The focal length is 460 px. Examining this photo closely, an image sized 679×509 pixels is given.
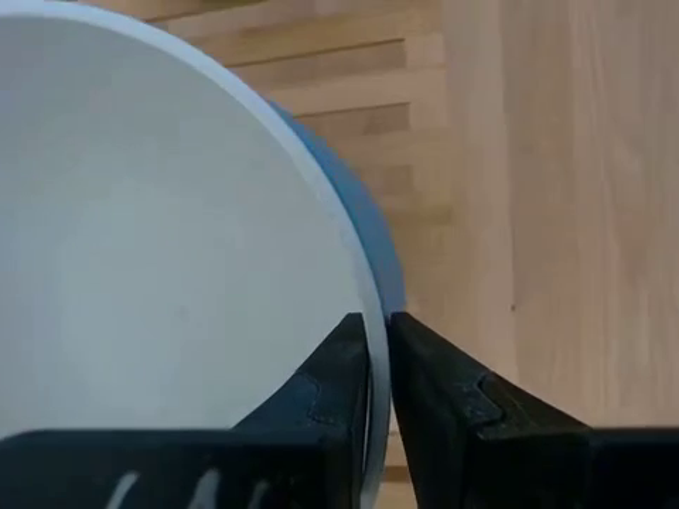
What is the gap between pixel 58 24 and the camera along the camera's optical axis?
0.096 meters

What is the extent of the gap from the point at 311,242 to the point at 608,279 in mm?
297

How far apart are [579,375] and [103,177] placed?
13.59 inches

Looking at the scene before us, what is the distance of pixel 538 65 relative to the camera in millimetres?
336

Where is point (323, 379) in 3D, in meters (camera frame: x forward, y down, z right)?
(0.071, 0.019, -0.003)

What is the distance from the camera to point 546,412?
0.200 ft

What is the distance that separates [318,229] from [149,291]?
64mm

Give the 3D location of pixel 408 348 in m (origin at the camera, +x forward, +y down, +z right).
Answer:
(0.086, 0.018, 0.013)

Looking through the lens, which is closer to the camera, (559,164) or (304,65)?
(304,65)

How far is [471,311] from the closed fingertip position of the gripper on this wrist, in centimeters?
26.5

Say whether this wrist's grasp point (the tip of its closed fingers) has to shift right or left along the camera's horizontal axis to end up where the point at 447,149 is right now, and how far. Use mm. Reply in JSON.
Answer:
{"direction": "right", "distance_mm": 35}

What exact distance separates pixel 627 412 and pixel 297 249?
33.2cm

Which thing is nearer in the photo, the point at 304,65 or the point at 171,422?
the point at 171,422

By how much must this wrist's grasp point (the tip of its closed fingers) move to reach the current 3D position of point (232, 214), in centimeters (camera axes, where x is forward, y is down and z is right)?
(2.1, -3.2, -4.1)

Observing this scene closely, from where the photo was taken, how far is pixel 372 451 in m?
0.088

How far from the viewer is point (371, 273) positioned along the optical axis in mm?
90

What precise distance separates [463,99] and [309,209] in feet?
0.898

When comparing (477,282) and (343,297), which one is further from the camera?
(477,282)

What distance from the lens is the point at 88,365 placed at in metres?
0.148

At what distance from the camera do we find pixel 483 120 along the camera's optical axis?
0.346m

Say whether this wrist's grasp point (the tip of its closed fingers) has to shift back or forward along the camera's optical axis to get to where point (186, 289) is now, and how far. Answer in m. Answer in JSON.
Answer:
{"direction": "forward", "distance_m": 0.034}

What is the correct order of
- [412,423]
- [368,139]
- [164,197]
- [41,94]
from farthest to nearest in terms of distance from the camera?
[368,139]
[164,197]
[41,94]
[412,423]

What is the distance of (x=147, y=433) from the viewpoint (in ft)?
0.115

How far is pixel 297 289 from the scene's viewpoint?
0.128 meters

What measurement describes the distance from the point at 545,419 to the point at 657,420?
0.359m

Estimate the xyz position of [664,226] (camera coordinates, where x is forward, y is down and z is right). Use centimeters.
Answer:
(32.5, -2.0, 23.3)

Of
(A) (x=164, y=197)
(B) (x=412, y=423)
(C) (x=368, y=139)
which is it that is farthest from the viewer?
(C) (x=368, y=139)
